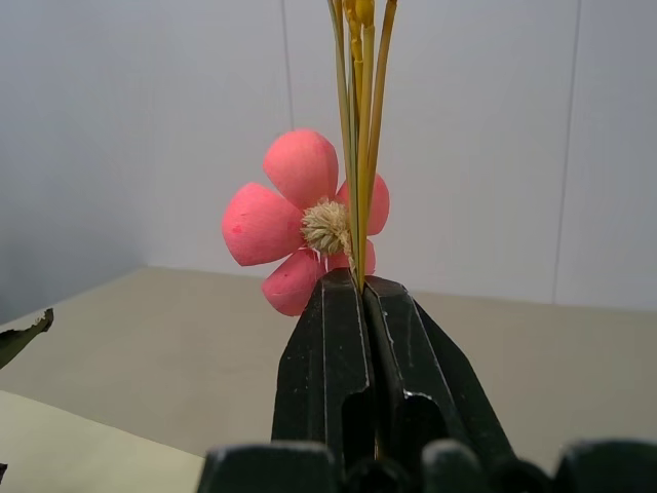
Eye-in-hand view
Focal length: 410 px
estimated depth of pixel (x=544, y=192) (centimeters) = 51.9
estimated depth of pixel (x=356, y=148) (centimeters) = 9.6
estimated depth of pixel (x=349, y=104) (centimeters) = 9.2
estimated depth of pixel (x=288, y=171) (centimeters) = 10.4
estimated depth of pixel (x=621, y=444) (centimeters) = 4.6
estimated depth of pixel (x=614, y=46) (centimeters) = 44.1
